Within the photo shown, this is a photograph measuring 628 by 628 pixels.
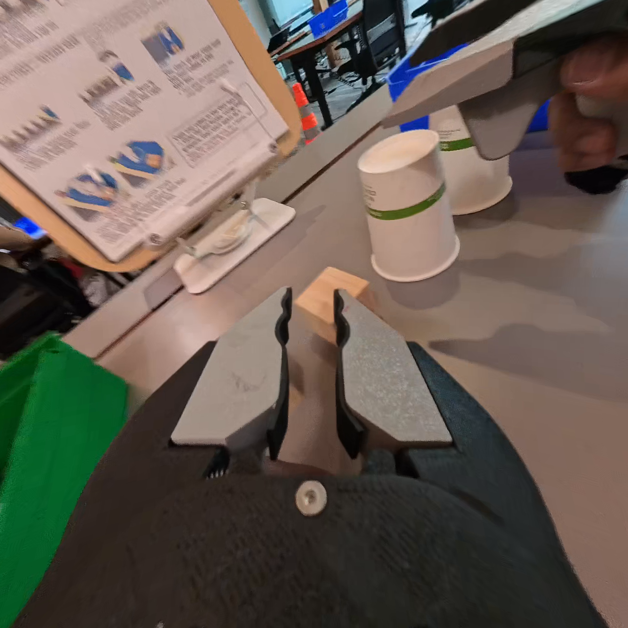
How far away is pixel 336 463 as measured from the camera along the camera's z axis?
0.642 ft

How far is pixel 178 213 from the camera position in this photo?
0.321m

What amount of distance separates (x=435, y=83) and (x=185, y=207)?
289mm

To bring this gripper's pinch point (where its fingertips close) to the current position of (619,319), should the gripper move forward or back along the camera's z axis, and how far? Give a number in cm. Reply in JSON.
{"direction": "forward", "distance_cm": 2.7}

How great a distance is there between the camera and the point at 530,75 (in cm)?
12.9

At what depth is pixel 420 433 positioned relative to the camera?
0.065 m

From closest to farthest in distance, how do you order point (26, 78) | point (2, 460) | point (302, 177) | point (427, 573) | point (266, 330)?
point (427, 573)
point (266, 330)
point (26, 78)
point (2, 460)
point (302, 177)

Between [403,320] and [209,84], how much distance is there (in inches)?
14.12

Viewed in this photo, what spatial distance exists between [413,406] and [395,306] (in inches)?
7.73

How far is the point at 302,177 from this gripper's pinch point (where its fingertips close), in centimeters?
46.8

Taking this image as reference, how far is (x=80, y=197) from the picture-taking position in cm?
28.6

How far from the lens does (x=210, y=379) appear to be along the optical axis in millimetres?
79

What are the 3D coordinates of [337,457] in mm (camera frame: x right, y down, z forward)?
(17, 108, 198)

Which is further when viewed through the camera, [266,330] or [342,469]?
[342,469]

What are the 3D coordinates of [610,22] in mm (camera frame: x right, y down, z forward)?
(112, -110, 99)

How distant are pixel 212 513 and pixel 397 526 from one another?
33 millimetres

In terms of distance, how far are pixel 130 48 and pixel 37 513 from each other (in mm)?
428

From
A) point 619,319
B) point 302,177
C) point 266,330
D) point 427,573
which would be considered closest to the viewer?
point 427,573

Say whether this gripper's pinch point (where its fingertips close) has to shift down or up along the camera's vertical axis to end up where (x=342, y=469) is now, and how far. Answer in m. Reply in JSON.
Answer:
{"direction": "down", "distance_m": 0.128}

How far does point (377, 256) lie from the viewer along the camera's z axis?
279 millimetres

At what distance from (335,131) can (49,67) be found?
517mm

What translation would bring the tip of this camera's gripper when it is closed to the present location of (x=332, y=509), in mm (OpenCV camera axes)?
(4, 50, -104)

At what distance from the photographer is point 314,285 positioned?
0.248m

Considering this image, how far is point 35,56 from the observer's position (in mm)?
253

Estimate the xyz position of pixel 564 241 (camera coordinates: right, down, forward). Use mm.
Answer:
(218, -63, 229)

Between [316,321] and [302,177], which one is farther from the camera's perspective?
[302,177]

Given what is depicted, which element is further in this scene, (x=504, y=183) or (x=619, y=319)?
(x=504, y=183)
